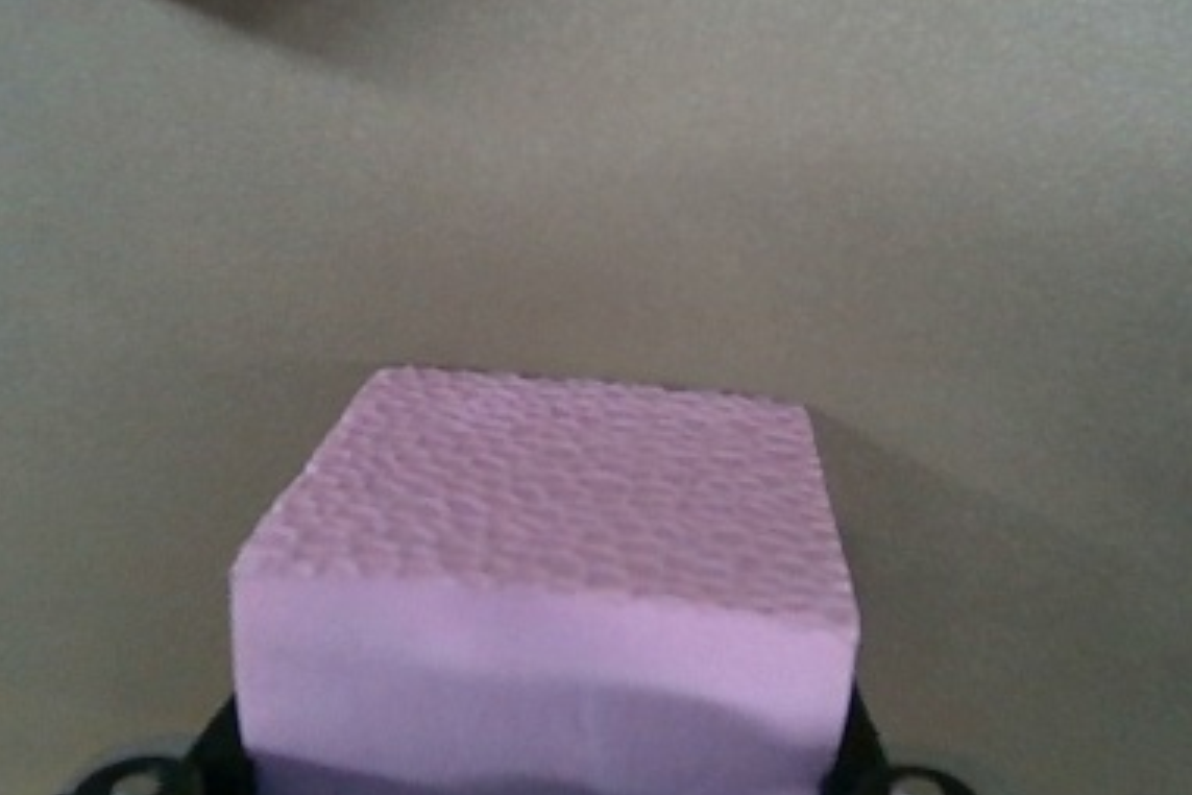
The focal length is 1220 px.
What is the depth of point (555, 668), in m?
0.114
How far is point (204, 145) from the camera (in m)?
0.165
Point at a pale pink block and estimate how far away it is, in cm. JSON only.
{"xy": [545, 611], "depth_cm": 11.2}
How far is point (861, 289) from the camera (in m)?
0.165
